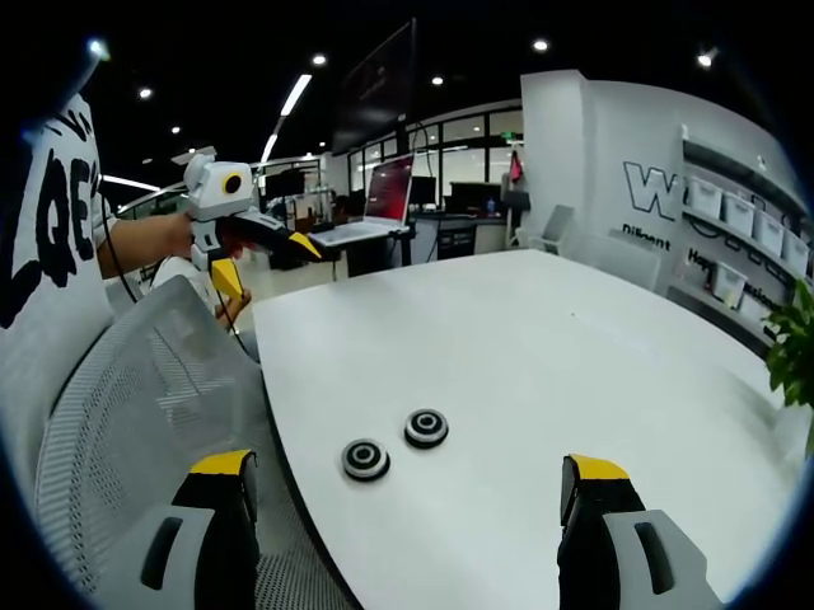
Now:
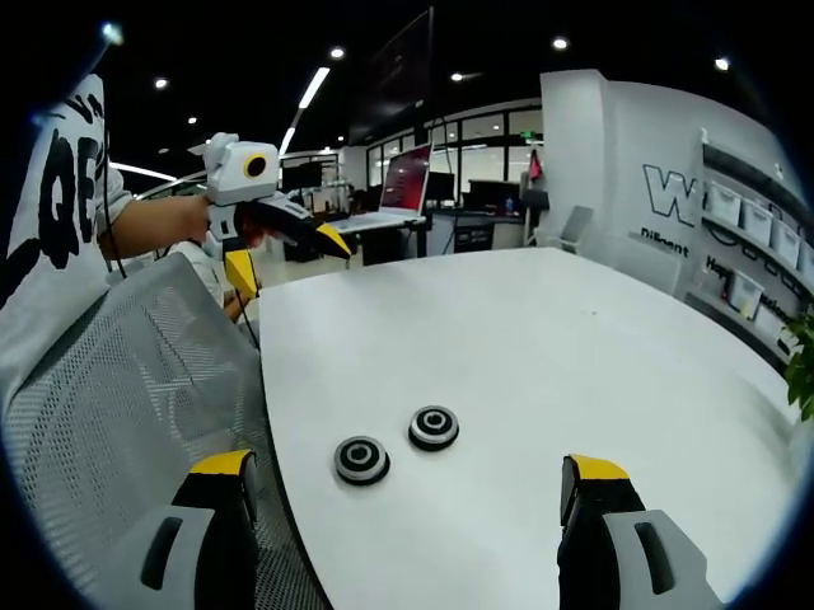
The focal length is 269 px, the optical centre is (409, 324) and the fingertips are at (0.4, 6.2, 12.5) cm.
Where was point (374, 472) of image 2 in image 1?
[376, 470]
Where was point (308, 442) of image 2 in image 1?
[315, 446]
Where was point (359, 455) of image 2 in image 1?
[363, 455]
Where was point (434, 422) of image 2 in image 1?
[426, 423]
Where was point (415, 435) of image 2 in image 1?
[410, 435]
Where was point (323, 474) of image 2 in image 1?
[331, 472]
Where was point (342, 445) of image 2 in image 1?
[348, 447]
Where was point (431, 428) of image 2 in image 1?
[424, 429]
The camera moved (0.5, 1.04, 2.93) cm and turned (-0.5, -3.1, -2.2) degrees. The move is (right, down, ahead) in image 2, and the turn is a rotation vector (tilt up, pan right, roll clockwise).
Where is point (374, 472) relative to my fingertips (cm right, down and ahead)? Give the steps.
Match in image 1: (376, 470)
Lens distortion: large, but it has little effect on this depth
With the camera's turn undone = (376, 470) rotated by (0.5, 3.1, 2.2) degrees = (385, 465)
Disparity in x = 385 - 374 = 11 px
Pixels from centre = 385 - 409 = -24 px
Depth = (focal length * move right - pixels from centre * move ahead) / disparity = (269 * 0.5 - (-24) * 2.93) / 11 = (134.5 - (-70.32)) / 11 = 204.82 / 11 = 18.6 cm
Right of the camera ≈ -2.8 cm
Down from the camera ≈ 11.6 cm
From the fingertips = (right, down, depth) - fingertips = (-2.8, 11.6, 18.6) - (0.4, 6.2, 12.5) = (-3.2, 5.4, 6.1) cm
Between the fingers? no
